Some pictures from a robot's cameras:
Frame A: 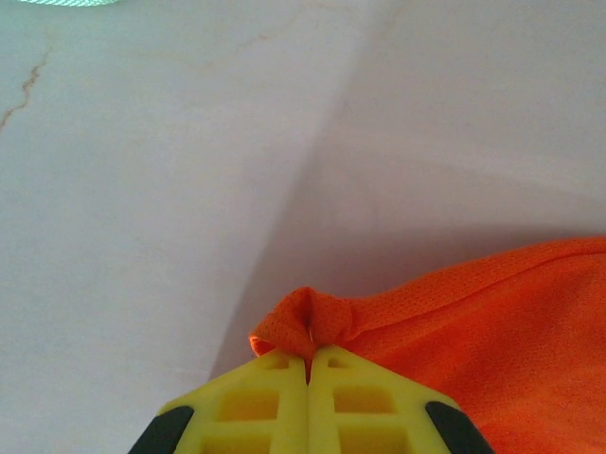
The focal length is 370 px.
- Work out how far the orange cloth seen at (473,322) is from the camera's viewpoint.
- 13.4 centimetres
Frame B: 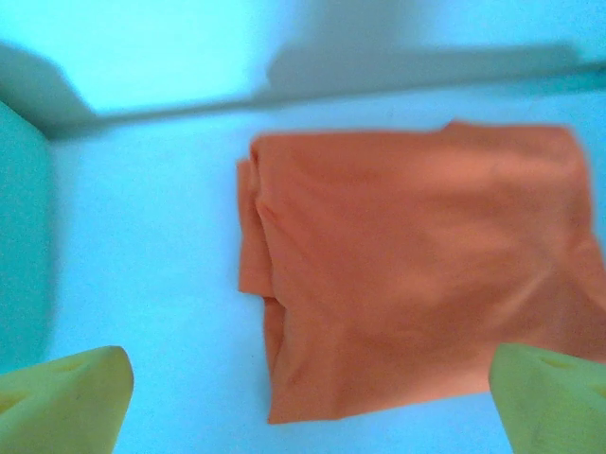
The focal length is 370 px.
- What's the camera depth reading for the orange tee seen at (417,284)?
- 26.3 centimetres
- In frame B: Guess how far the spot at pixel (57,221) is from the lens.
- 28.5 centimetres
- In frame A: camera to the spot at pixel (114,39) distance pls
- 12.9 centimetres
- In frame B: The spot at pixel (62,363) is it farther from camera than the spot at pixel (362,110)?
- no
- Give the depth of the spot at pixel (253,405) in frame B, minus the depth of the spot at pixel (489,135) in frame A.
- 11.6 centimetres
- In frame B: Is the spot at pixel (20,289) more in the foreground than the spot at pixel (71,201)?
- yes
